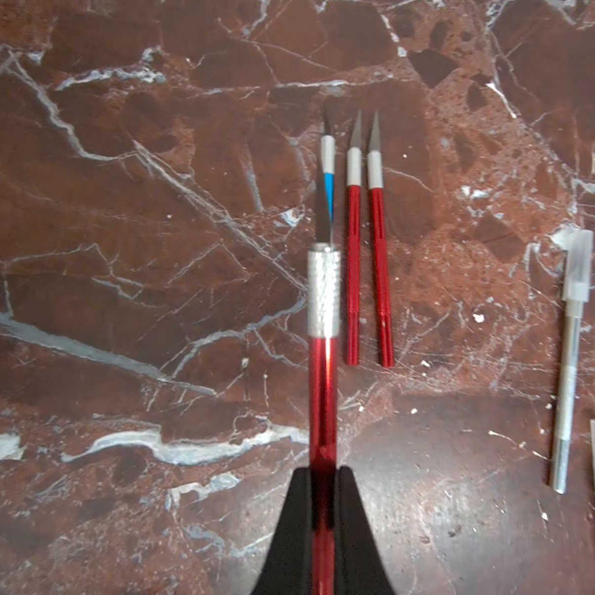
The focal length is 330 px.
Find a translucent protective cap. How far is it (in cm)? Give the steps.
Pixel: (580, 242)
Endpoints: (575, 300), (581, 229)
Apparent size = √((581 - 575)² + (300 - 229)²) = 71 px
Actual size ≈ 4.1 cm
Depth = focal length · actual size / apparent size = 330 · 4.1 / 71 = 19.1 cm
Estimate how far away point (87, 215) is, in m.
0.17
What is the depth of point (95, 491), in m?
0.17
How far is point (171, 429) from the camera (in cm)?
17.1
